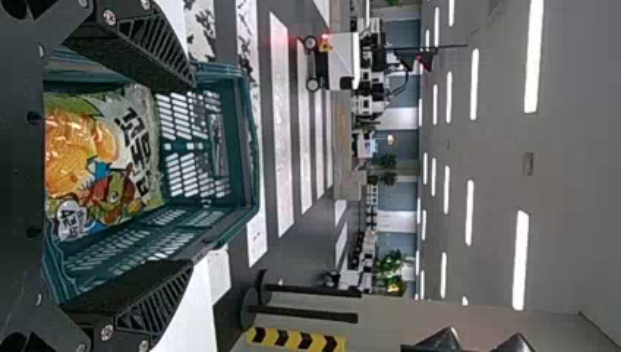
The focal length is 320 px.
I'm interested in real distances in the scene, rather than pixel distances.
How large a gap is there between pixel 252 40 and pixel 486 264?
4.743 meters

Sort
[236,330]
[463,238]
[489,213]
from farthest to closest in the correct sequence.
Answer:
[463,238] → [489,213] → [236,330]

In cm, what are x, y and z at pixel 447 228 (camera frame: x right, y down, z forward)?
(343.0, 134.3, 794.2)

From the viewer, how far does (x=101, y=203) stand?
328 millimetres

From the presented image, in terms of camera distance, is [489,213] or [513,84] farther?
[489,213]

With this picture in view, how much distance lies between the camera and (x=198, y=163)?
46.5 centimetres

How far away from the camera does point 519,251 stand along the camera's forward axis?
3772 mm

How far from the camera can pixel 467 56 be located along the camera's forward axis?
6.287m

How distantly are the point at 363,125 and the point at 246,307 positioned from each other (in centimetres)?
824.7

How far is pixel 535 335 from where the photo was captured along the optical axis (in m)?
2.396

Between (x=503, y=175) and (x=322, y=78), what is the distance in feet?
9.310

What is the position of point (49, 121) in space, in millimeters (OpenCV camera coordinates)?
(-229, -47, 275)

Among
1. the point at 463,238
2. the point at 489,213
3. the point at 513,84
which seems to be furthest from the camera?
the point at 463,238

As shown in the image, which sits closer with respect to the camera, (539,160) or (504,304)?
(539,160)

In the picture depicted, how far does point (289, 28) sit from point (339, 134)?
3.549 m

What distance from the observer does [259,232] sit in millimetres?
2813

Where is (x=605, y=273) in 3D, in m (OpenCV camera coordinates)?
(2.209, 0.742, 2.361)

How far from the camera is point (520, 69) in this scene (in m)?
3.830

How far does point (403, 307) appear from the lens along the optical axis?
2845 mm

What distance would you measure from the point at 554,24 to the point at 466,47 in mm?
3524

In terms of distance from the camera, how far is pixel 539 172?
10.950 feet

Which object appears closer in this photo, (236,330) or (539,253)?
(236,330)

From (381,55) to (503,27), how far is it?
16.038ft
